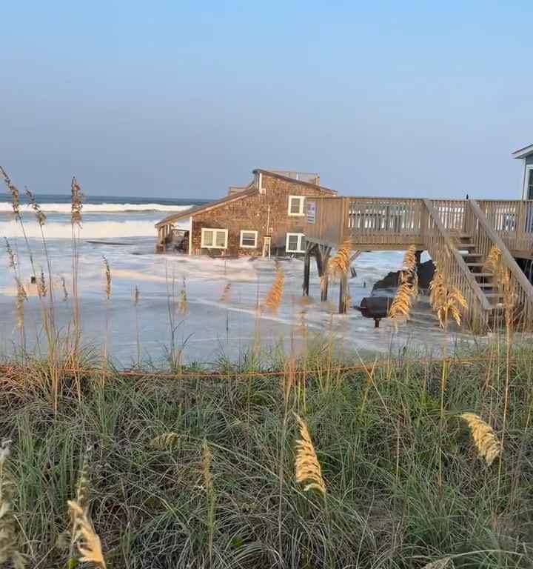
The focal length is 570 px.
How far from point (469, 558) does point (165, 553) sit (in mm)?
1435

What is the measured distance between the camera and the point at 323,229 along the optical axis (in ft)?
48.3

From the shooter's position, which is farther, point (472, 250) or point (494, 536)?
point (472, 250)

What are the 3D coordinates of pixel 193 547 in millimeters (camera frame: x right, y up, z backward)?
(-358, -1294, -2809)

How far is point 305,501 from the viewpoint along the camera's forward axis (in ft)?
9.67

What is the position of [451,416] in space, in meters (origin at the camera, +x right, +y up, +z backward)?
(1.31, -0.93, -4.05)

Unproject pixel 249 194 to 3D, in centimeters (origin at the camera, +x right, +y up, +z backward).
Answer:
(-96, 495, -3144)

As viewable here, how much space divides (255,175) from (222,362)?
2690cm

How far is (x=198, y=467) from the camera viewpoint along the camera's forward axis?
3361 millimetres

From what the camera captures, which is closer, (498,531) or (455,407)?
(498,531)

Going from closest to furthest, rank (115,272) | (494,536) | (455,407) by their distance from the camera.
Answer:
(494,536)
(455,407)
(115,272)

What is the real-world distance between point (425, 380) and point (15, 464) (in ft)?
9.41

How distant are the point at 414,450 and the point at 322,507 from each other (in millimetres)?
873

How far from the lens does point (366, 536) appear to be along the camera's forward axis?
2.77 m

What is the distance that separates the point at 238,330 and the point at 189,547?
7.40 metres

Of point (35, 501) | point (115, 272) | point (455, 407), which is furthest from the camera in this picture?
point (115, 272)

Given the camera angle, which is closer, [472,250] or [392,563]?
[392,563]

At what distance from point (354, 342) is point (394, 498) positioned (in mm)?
6142

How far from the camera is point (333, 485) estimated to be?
10.7 ft

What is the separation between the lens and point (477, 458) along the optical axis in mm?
3664

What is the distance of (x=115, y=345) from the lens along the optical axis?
8.31m

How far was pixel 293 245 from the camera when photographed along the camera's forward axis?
32844mm

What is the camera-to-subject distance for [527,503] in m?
3.23
